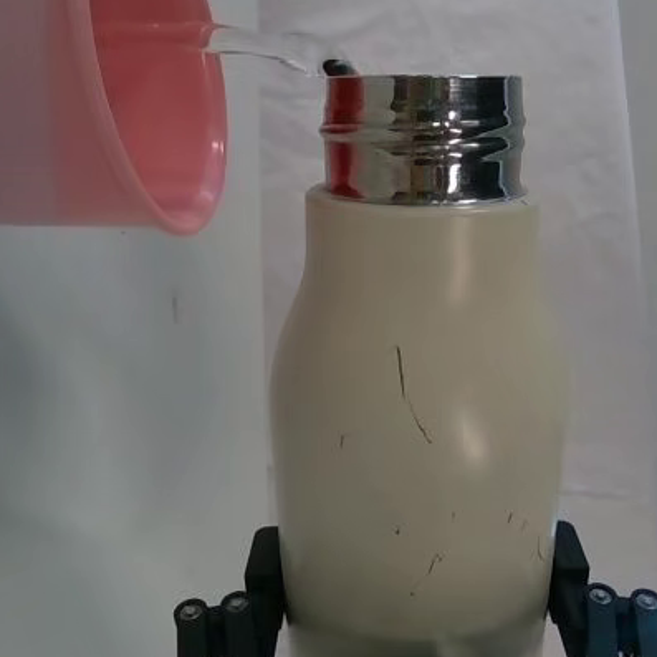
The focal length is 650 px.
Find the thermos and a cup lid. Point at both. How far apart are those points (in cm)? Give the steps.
Thermos: at (422, 424), depth ≈ 12.6 cm
Cup lid: at (37, 76), depth ≈ 10.2 cm
Difference across the image ≈ 8.5 cm
Depth difference = 12.6 − 10.2 = 2.4 cm
Straight-line distance = √(difference across the image² + depth difference²) = √(8.5² + 2.4²) = 8.8 cm
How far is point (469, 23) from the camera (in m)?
0.573
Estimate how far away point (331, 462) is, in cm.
13.4
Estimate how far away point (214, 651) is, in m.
0.145
